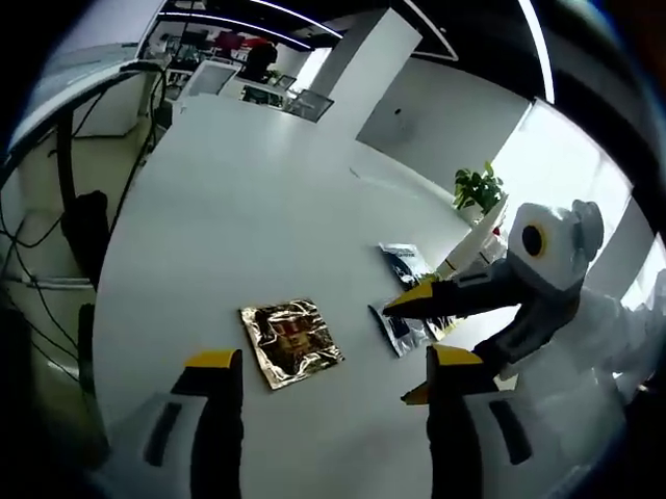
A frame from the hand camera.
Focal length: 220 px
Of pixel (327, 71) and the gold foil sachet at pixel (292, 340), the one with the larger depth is pixel (327, 71).
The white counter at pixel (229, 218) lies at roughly 20.6 centimeters from the camera.
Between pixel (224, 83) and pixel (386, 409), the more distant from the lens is pixel (224, 83).
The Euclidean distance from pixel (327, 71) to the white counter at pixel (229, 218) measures 328.7 centimeters.
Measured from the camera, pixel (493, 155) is 200.4 centimeters away.
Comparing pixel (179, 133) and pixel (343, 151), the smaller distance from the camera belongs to pixel (179, 133).
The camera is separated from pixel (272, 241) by 21.4 centimeters.
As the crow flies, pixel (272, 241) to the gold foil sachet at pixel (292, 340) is 10.5 centimeters.
